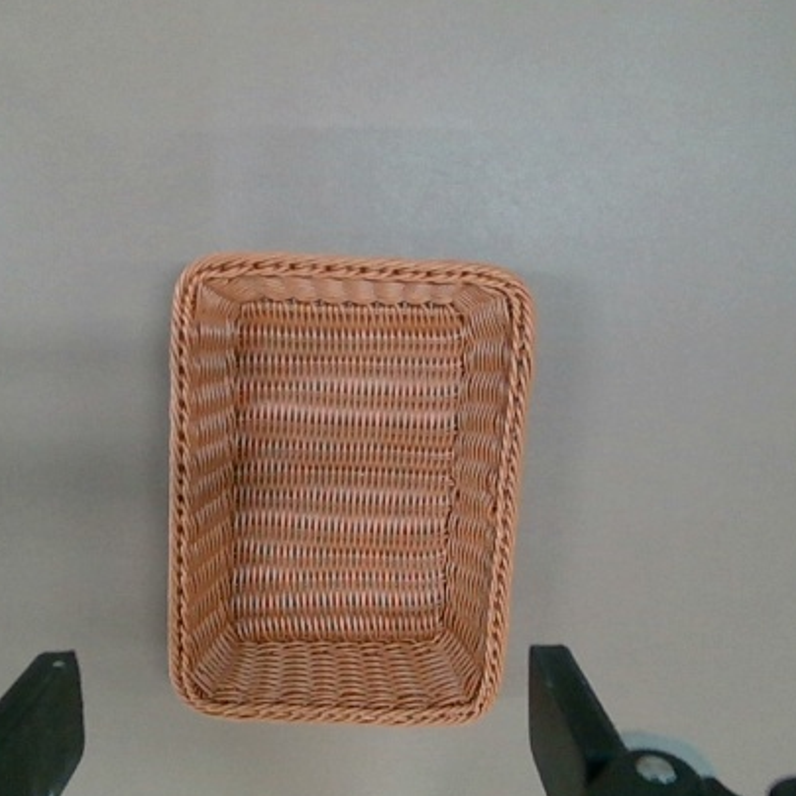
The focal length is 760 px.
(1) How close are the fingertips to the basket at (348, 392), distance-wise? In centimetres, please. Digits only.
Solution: 42.0
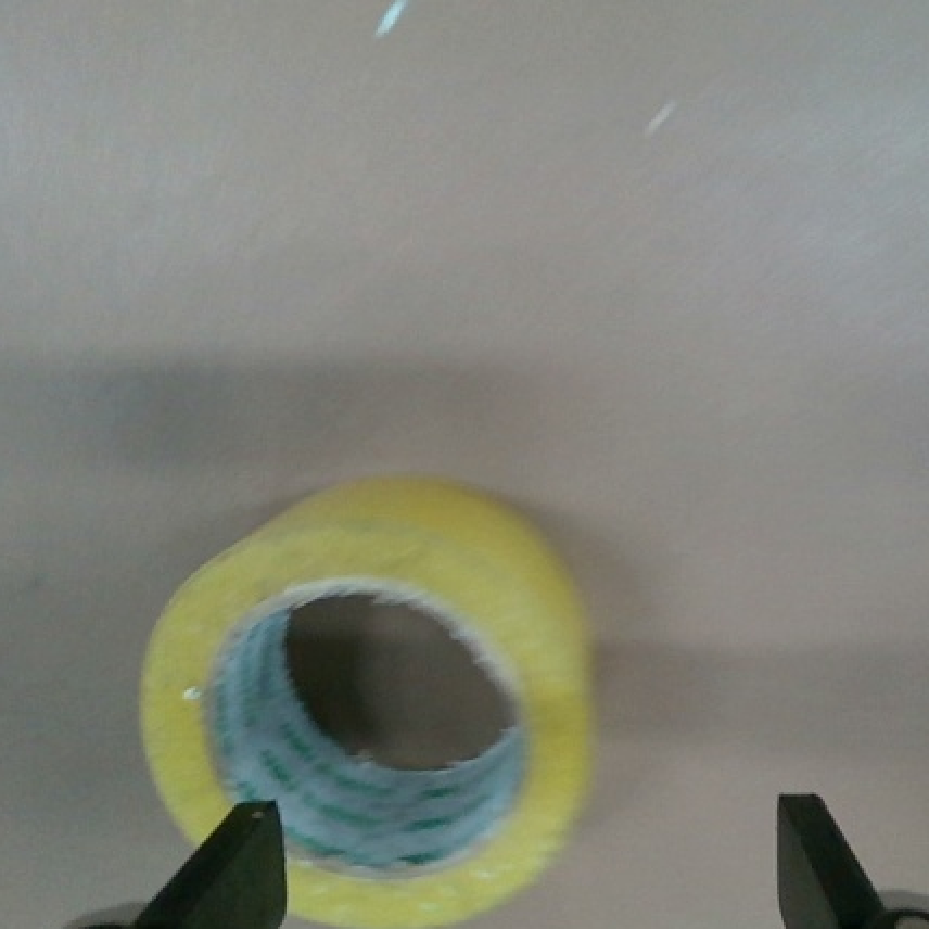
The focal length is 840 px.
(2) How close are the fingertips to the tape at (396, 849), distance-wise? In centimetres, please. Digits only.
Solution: 7.4
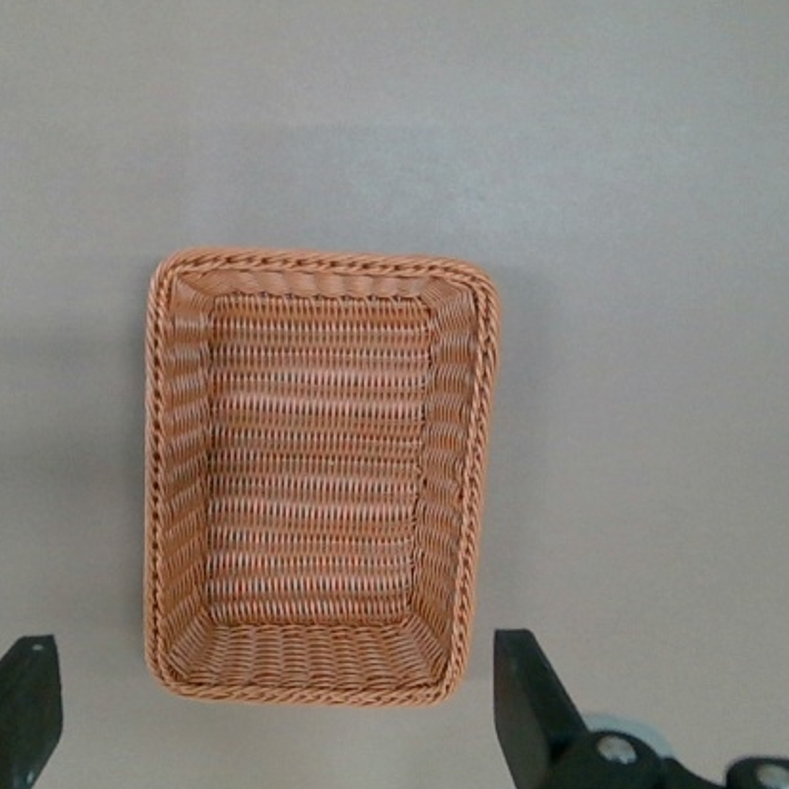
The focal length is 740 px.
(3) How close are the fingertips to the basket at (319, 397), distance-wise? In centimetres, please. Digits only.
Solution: 42.0
